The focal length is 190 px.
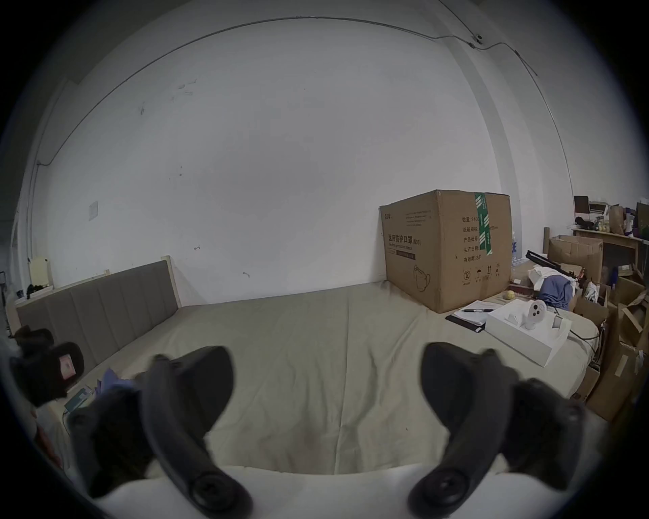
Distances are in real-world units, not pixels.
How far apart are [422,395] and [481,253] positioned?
67.7 centimetres

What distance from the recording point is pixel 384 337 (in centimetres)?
59.3

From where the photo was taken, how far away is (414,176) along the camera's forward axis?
1.179m

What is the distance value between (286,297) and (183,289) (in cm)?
79.0

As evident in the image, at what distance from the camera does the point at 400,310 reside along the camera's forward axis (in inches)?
30.89

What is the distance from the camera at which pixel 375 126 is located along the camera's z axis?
1106 mm

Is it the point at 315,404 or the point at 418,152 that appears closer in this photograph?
the point at 315,404

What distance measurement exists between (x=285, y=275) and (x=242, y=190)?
626 millimetres

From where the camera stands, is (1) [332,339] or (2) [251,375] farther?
(1) [332,339]

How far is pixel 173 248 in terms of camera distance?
43.52 inches

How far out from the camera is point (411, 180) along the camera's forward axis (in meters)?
1.183

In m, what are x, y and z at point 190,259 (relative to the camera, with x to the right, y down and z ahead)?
(-0.926, -0.002, 1.133)

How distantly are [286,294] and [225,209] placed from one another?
2.255 ft

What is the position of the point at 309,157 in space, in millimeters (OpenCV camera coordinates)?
(-94, -655, 1121)

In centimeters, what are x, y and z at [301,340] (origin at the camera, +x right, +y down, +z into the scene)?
(-8.2, 28.9, 64.8)

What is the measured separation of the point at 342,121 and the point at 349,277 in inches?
42.12

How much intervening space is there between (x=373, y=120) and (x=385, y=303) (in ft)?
3.971

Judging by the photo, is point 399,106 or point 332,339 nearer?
point 332,339

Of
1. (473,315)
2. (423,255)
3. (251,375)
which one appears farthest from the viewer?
(423,255)

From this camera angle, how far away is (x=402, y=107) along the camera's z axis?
1.080 metres

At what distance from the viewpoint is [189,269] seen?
1140mm

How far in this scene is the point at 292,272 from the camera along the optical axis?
121.6cm

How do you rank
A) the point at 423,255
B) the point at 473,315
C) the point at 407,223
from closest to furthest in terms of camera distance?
1. the point at 473,315
2. the point at 423,255
3. the point at 407,223
